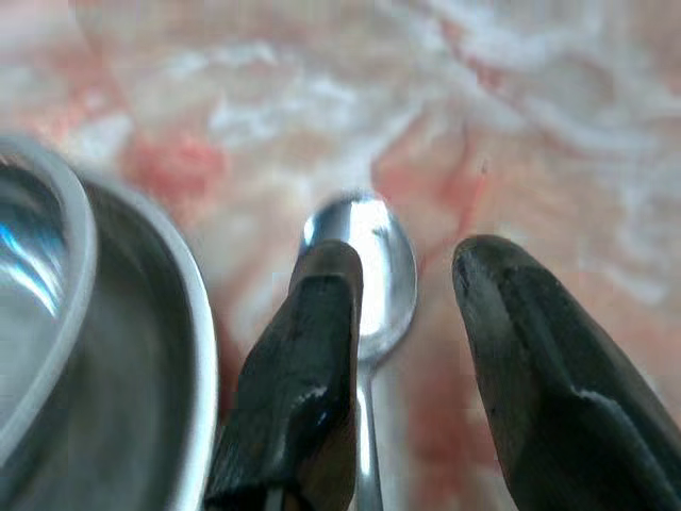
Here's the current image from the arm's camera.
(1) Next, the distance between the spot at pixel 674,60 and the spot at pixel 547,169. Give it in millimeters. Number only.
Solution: 137
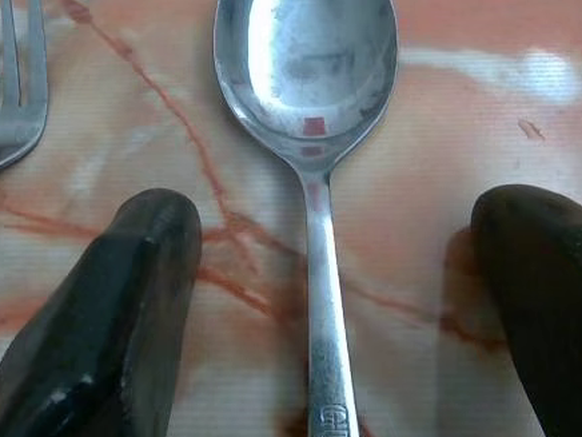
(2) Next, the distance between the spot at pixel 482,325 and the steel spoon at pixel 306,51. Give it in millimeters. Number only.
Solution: 69
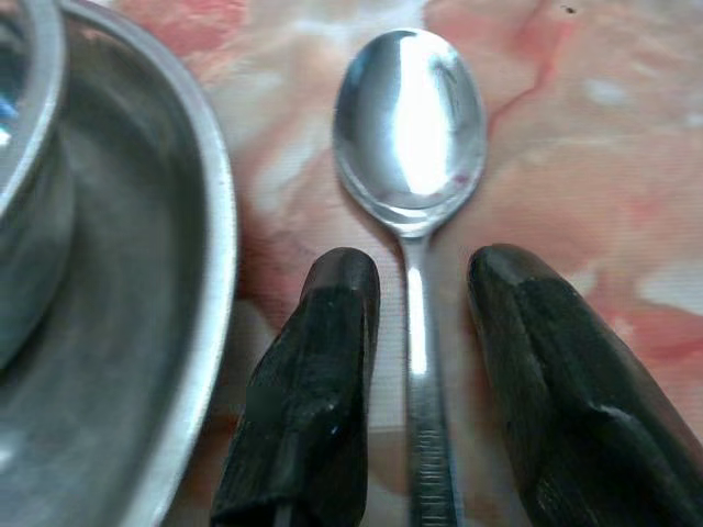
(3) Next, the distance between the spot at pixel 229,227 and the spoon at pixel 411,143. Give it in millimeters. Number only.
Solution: 62
